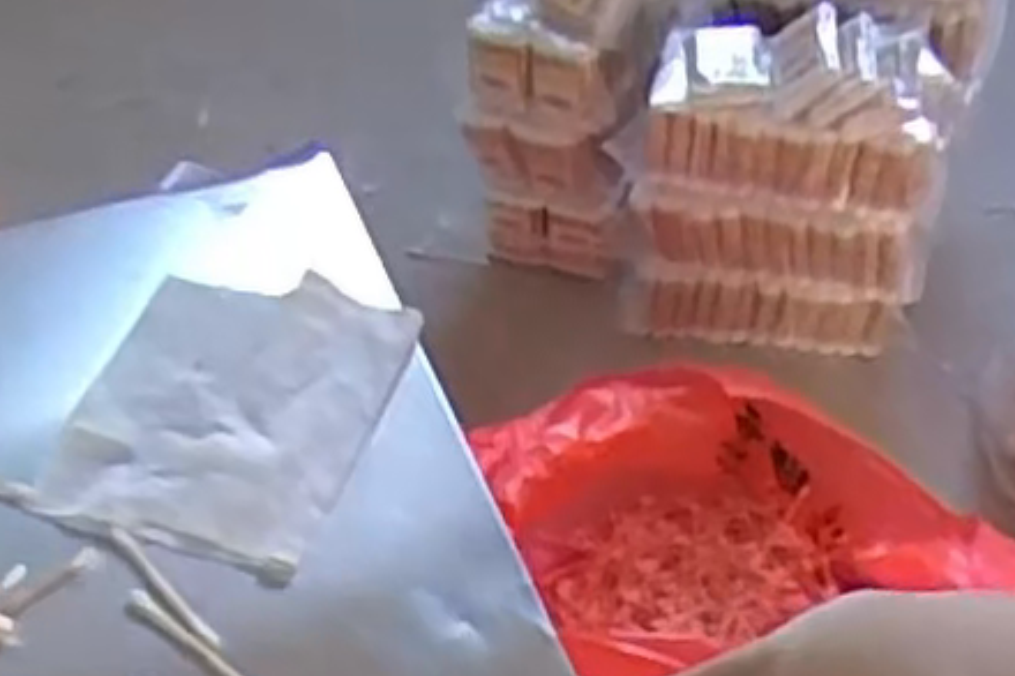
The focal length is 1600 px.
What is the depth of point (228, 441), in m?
0.654
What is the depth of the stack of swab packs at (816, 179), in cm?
124.0
